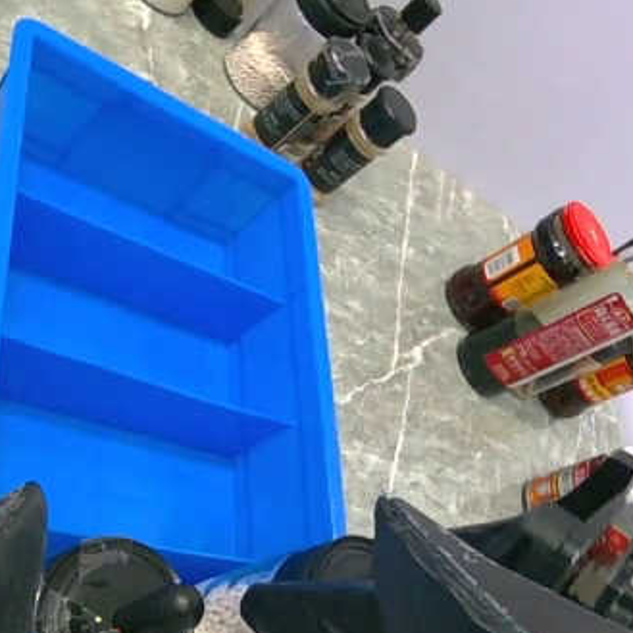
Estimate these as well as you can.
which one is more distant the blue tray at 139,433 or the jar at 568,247 the jar
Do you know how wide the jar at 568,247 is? 56 millimetres
